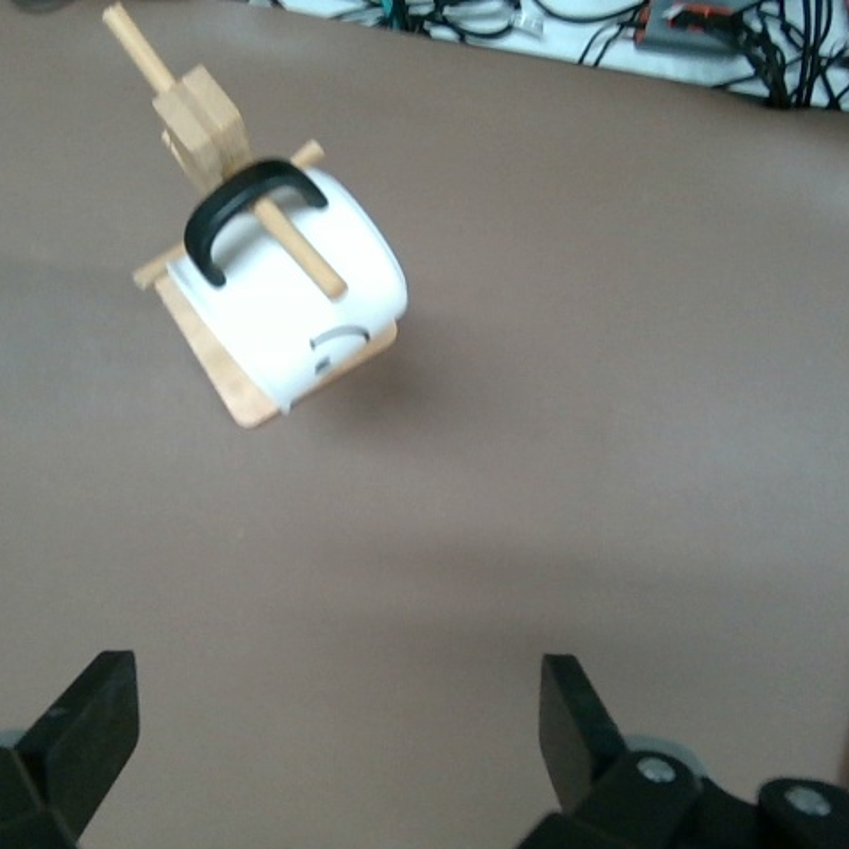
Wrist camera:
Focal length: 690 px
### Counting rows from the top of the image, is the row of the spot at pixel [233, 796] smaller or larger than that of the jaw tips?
larger

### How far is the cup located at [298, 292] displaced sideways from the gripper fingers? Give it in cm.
left: 2.8

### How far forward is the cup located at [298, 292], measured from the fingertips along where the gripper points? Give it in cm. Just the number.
15.2

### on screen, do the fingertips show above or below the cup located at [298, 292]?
below

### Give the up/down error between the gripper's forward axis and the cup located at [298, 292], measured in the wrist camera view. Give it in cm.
up: 11.2

